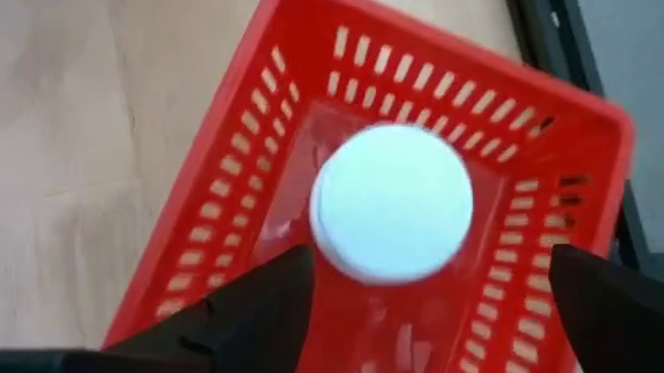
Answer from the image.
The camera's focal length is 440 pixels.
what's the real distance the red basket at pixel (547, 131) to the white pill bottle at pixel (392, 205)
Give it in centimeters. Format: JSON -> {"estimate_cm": 7.1}
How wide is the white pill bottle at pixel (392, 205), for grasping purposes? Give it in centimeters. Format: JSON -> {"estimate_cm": 3.6}
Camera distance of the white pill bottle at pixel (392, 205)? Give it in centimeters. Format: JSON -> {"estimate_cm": 9.5}
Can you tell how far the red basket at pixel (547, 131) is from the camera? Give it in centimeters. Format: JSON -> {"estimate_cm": 14.0}
